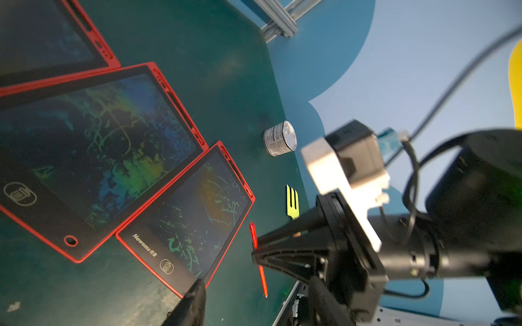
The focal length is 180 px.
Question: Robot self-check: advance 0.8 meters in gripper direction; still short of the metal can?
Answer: no

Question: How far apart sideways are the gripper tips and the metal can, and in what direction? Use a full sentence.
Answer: The lateral shift required before the jaws line up with the metal can is 0.055 meters to the right.

